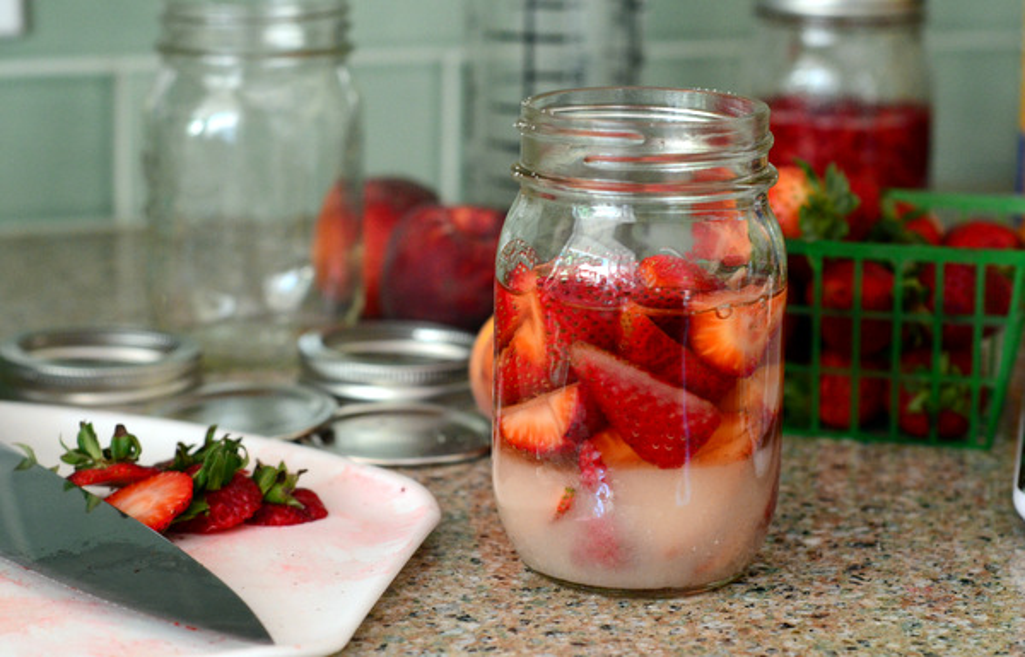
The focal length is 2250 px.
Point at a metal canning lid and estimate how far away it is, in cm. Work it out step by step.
Location: (253, 408)
Opposite edges: (156, 406), (335, 410)
Size in the image = sqrt((335 - 156)**2 + (410 - 406)**2) = 179 px
Physical size ~ 6.1 cm
Depth = focal length * physical size / size in the image = 2250 * 6.1 / 179 = 76.7 cm
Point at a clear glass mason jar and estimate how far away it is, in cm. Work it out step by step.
Location: (639, 340)
Opposite edges: (632, 589), (646, 87)
Size in the image = sqrt((646 - 632)**2 + (589 - 87)**2) = 502 px
Physical size ~ 13.4 cm
Depth = focal length * physical size / size in the image = 2250 * 13.4 / 502 = 60.1 cm
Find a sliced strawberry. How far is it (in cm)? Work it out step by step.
Location: (644, 406)
Opposite edges: (571, 354), (699, 446)
Size in the image = sqrt((699 - 571)**2 + (446 - 354)**2) = 158 px
Physical size ~ 4.2 cm
Depth = focal length * physical size / size in the image = 2250 * 4.2 / 158 = 59.8 cm
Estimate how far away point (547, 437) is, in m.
0.602
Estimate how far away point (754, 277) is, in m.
0.609
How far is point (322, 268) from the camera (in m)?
0.855
